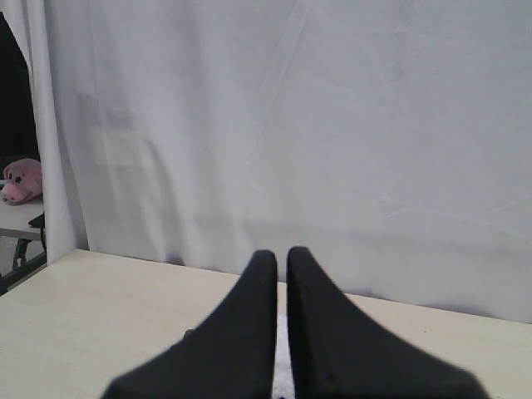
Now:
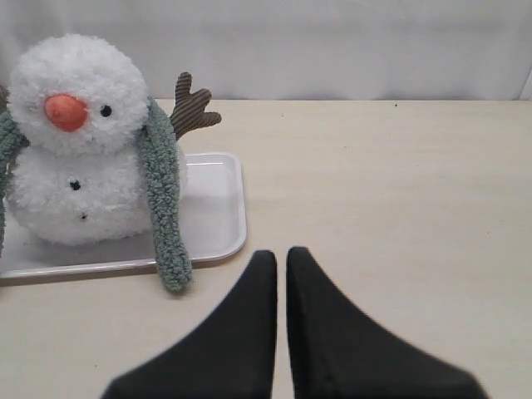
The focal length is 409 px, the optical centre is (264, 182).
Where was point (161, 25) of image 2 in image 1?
[316, 229]
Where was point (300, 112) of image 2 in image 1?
[447, 329]
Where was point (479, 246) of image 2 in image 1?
out of view
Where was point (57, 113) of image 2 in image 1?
out of view
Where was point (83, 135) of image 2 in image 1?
out of view
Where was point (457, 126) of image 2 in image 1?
out of view
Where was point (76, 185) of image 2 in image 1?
out of view
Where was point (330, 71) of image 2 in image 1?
[482, 288]
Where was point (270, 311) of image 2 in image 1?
on the gripper
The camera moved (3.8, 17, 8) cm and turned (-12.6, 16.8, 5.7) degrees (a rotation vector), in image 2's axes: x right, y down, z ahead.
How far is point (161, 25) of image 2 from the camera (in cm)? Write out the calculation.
Same point in image 1: (316, 229)
Lens distortion: small
Without the rotation = (316, 229) rotated by (12.6, -16.8, -5.7) degrees = (195, 139)
Disparity in y = 139 - 25 = 114 px
Pixels from centre = 139 - 182 = -43 px
Depth = (focal length * move down - pixels from centre * move ahead) / disparity = (409 * 17 - (-43) * 8) / 114 = (6953 - (-344)) / 114 = 7297 / 114 = 64.0 cm
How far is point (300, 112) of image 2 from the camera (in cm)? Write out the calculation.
Same point in image 1: (447, 329)
Lens distortion: small
Without the rotation = (447, 329) rotated by (12.6, -16.8, -5.7) degrees = (319, 215)
Disparity in y = 215 - 112 = 103 px
Pixels from centre = 215 - 182 = 33 px
Depth = (focal length * move down - pixels from centre * move ahead) / disparity = (409 * 17 - 33 * 8) / 103 = (6953 - 264) / 103 = 6689 / 103 = 64.9 cm
